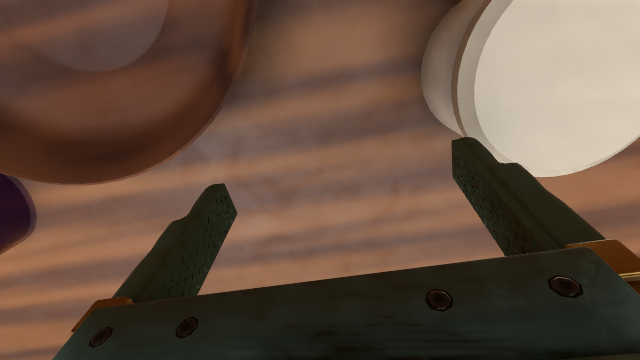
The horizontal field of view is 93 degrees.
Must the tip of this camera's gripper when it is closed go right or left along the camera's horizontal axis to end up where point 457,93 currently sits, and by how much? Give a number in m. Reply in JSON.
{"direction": "right", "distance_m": 0.061}

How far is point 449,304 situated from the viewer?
0.054m

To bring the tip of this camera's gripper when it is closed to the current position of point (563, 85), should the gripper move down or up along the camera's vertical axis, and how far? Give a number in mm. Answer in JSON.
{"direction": "up", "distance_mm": 44}

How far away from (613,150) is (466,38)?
0.096 m

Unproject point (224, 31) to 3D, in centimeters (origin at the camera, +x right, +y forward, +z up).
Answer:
(-6.0, 19.3, 9.3)

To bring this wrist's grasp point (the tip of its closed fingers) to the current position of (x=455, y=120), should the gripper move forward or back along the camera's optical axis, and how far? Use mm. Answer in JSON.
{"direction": "forward", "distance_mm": 29}

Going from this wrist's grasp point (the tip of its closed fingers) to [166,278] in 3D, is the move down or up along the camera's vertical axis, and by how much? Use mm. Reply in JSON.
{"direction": "down", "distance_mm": 33}

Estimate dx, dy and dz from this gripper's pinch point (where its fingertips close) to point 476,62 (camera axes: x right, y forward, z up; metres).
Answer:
(0.065, -0.010, 0.054)

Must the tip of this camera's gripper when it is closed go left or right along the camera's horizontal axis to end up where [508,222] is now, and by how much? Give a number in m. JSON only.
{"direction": "right", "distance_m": 0.049}

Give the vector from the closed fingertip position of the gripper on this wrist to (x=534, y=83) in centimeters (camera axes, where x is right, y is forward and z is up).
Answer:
(9.4, -0.8, 4.5)

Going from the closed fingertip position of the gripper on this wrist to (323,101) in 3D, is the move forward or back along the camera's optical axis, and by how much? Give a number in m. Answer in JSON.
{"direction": "forward", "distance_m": 0.077}

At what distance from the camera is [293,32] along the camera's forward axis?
21.2 cm

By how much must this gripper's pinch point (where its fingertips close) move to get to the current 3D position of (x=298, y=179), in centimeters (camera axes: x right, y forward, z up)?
(-2.5, 10.1, 0.0)

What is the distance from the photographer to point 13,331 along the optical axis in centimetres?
32.6

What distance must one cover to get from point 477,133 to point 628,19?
7.5 cm

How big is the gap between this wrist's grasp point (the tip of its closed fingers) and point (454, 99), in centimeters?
7.4

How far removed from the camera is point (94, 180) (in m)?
0.196

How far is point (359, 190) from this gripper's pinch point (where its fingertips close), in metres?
0.107

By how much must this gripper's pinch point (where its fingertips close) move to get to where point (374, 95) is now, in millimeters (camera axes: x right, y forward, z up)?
(33, 74, 62)

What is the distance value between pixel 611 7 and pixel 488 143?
73 mm
